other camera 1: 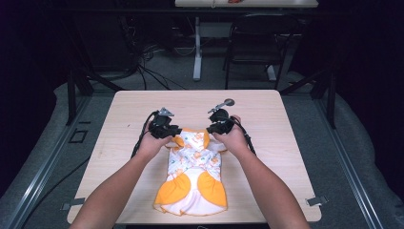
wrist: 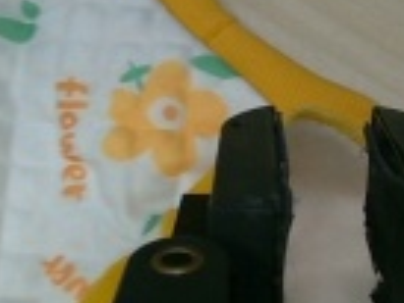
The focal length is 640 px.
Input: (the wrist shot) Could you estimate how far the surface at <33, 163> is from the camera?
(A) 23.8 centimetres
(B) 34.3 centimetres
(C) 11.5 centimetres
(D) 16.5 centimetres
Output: D
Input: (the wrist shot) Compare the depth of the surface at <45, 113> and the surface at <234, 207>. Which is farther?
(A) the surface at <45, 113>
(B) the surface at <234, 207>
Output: A
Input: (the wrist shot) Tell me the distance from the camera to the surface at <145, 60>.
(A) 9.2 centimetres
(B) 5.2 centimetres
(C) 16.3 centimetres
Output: C
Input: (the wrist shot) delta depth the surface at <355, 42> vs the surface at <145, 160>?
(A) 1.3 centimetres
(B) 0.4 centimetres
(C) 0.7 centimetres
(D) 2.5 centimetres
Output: D
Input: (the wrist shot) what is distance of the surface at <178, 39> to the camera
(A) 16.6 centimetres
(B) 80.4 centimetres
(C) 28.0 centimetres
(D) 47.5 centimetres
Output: A
